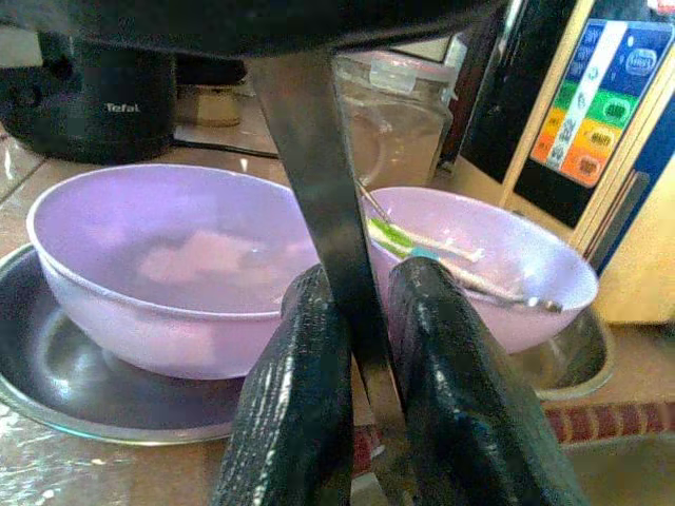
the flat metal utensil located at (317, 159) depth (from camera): 6.2 centimeters.
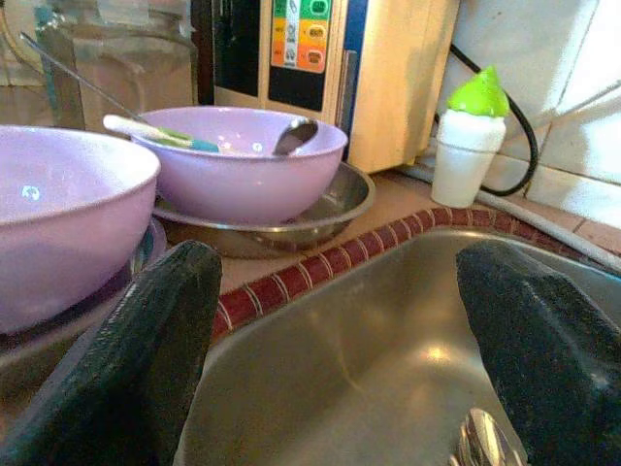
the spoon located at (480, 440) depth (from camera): 30.5 centimeters.
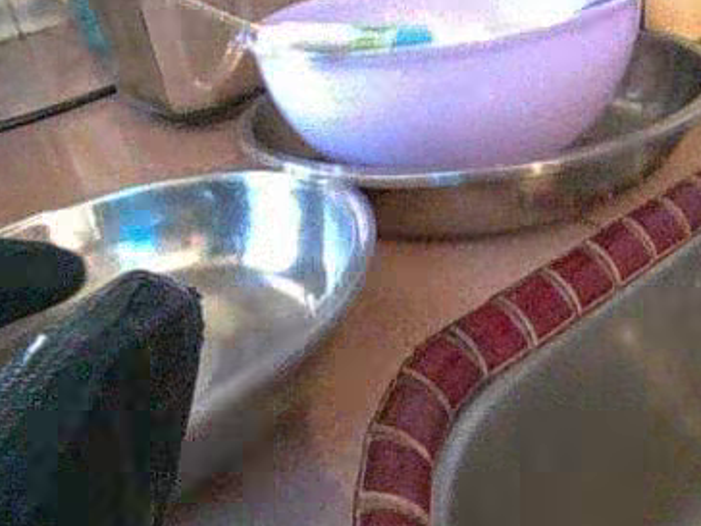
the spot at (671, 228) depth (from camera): 25.2 centimeters.
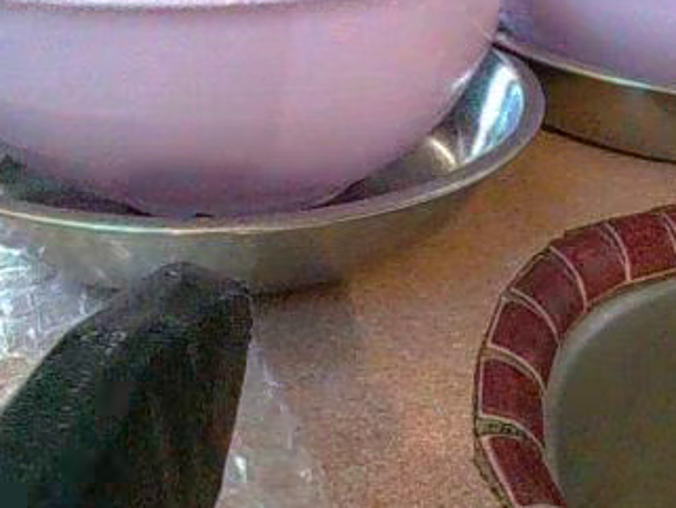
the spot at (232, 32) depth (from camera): 14.8 centimeters.
